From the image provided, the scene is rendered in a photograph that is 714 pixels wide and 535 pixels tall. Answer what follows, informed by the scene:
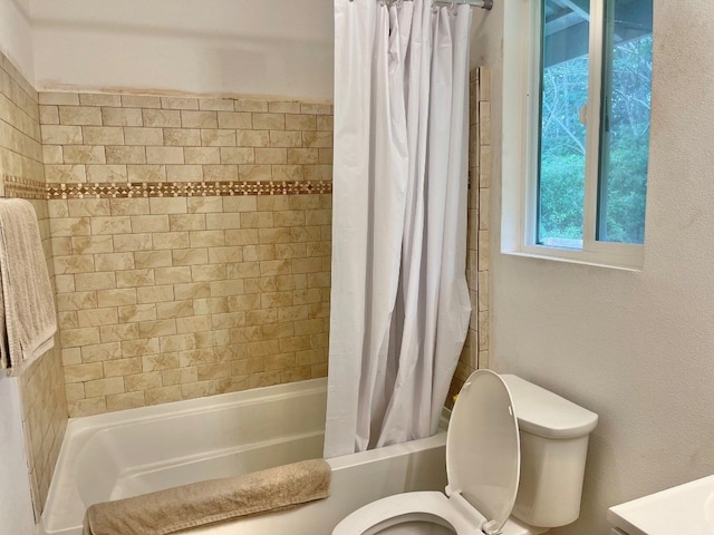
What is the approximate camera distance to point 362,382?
2018 mm

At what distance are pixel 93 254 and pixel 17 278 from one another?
1.20m

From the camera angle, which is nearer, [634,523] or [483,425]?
[634,523]

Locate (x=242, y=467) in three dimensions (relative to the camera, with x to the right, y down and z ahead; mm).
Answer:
(-607, 1064, 2586)

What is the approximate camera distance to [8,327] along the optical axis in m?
1.16

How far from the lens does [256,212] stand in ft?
8.57

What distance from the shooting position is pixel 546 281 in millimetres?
1786

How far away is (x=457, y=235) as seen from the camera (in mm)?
2098

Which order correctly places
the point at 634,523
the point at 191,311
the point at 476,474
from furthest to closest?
the point at 191,311 → the point at 476,474 → the point at 634,523

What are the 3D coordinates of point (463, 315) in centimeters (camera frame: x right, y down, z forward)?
(46, 21, 212)

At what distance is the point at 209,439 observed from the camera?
2592mm

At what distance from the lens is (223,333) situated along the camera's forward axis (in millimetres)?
2635

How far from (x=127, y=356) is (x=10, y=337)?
1382 millimetres

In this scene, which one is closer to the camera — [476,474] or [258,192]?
[476,474]

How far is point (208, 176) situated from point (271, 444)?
4.87 ft

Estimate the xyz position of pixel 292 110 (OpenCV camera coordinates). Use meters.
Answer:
(-0.35, -0.85, 2.64)

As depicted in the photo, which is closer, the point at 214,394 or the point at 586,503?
the point at 586,503

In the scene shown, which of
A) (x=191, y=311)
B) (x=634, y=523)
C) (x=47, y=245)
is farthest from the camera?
(x=191, y=311)

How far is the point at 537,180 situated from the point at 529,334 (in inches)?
24.8

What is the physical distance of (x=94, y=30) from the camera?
2270mm

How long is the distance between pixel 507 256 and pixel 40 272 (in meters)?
1.64

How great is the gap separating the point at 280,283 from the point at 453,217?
3.65 feet

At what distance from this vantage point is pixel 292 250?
2717 mm
